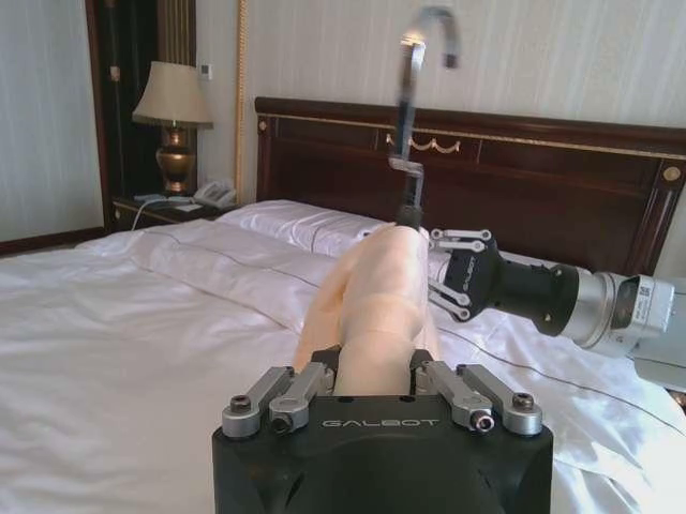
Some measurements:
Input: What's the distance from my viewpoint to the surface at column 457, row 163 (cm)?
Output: Around 180.5 cm.
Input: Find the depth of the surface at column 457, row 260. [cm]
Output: Approximately 40.5 cm.
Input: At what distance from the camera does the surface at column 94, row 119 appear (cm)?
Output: Close to 327.0 cm.
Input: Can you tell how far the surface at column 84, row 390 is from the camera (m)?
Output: Roughly 0.760 m from the viewpoint.
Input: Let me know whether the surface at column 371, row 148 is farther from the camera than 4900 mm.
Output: no
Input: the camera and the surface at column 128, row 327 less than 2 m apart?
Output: yes
